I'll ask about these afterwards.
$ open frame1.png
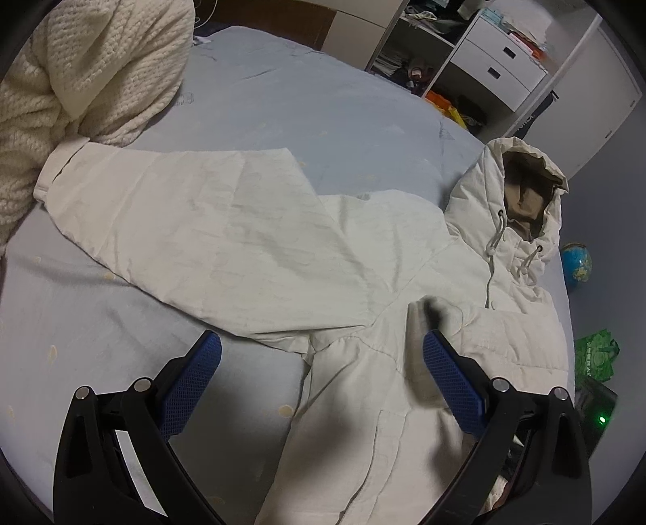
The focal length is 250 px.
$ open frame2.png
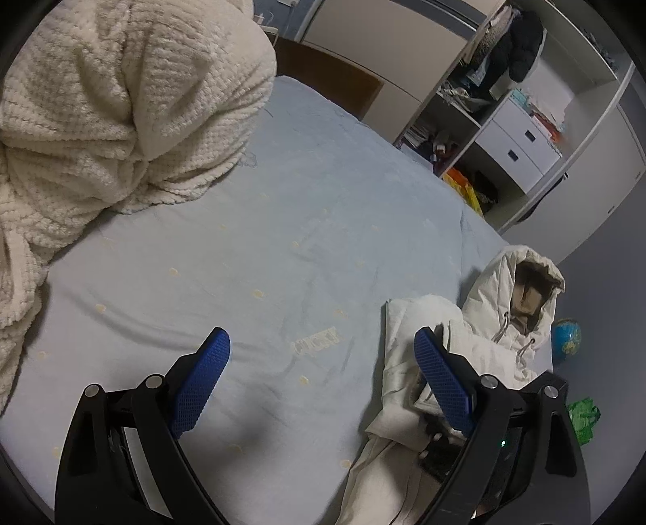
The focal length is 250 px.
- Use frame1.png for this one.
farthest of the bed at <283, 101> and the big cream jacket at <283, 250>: bed
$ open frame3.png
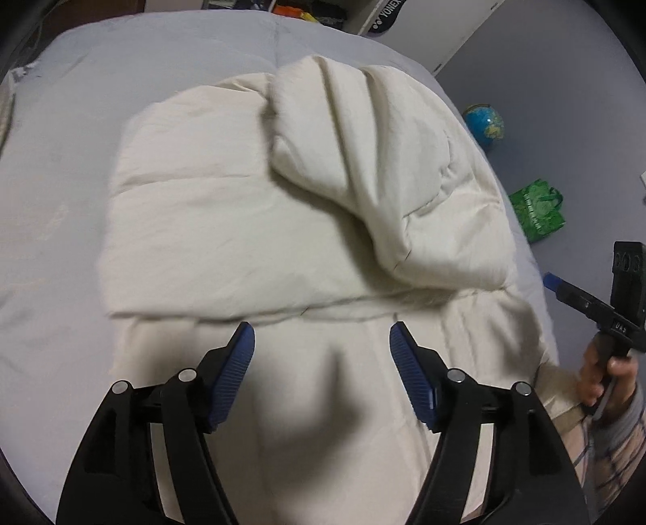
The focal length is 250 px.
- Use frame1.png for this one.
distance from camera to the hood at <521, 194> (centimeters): 35.8
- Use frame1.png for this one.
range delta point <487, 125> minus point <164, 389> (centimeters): 112.5
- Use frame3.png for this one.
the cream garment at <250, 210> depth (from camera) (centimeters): 16.4
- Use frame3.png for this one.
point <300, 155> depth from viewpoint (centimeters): 14.7
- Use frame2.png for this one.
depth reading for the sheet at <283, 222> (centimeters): 39.9
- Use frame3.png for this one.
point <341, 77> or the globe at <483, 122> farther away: globe at <483, 122>
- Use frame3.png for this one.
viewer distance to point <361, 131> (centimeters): 15.7
